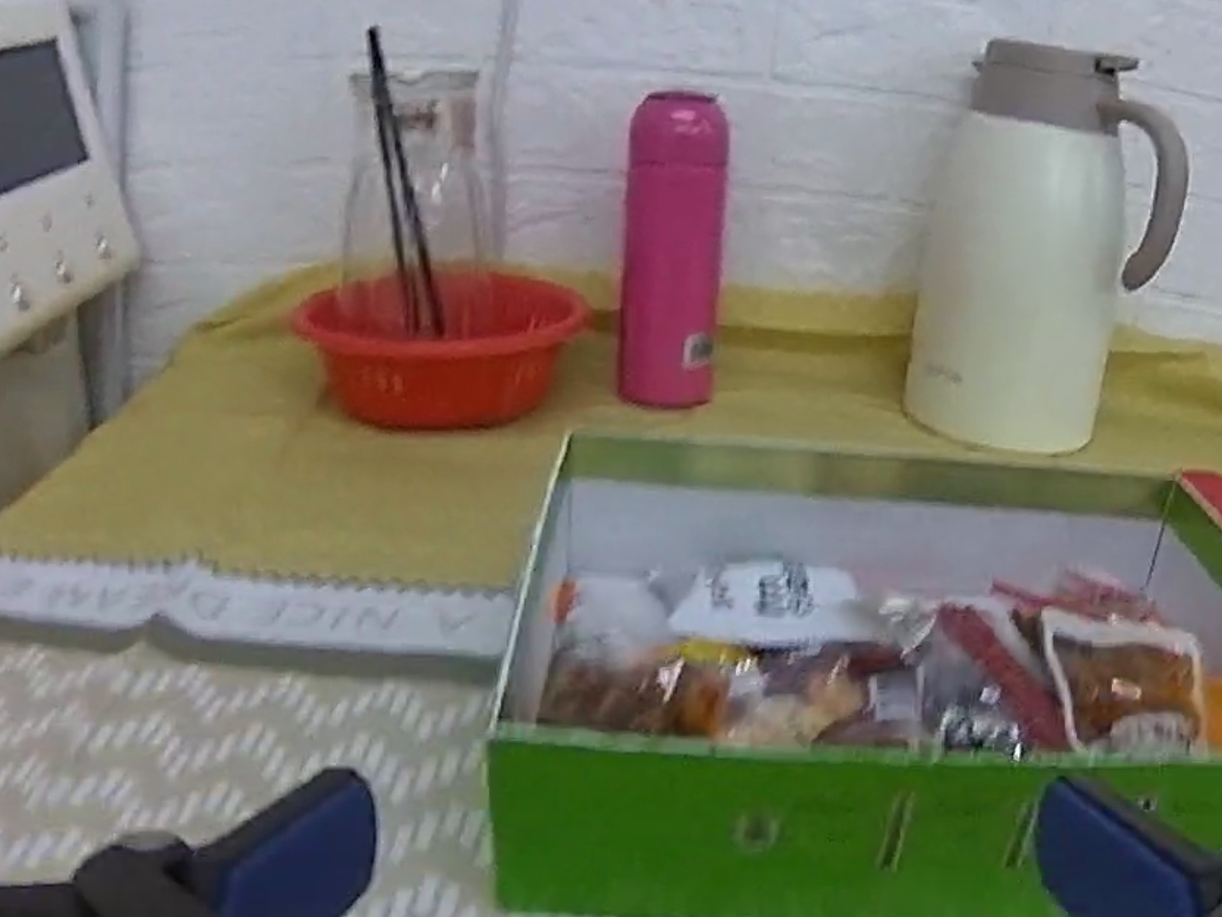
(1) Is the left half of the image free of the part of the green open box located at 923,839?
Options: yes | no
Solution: yes
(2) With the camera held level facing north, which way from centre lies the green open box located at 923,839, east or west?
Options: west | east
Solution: east
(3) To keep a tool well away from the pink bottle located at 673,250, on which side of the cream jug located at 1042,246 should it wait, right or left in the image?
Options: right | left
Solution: right
